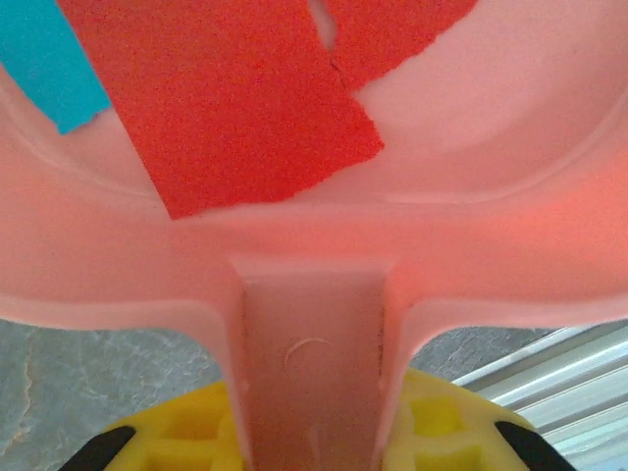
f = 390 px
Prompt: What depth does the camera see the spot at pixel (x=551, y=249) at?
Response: Roughly 6.5 centimeters.

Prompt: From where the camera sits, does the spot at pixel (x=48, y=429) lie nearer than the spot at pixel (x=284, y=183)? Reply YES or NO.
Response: NO

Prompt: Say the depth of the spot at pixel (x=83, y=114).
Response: Close to 7.1 centimeters.

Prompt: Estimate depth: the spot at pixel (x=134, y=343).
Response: I'd estimate 23.0 centimeters.

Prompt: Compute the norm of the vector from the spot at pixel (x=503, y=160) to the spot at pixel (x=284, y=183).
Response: 4.3 centimeters

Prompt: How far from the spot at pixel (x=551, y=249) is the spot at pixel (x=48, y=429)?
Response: Around 31.9 centimeters, point to point.

